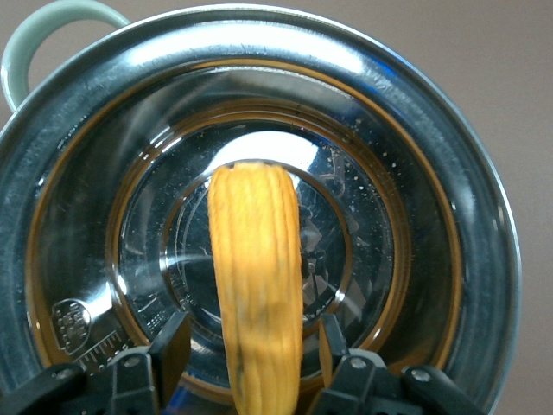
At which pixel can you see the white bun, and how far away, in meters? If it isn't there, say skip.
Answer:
skip
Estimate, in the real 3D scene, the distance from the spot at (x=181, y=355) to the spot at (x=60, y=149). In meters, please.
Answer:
about 0.108 m
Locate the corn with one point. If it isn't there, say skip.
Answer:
(x=254, y=286)
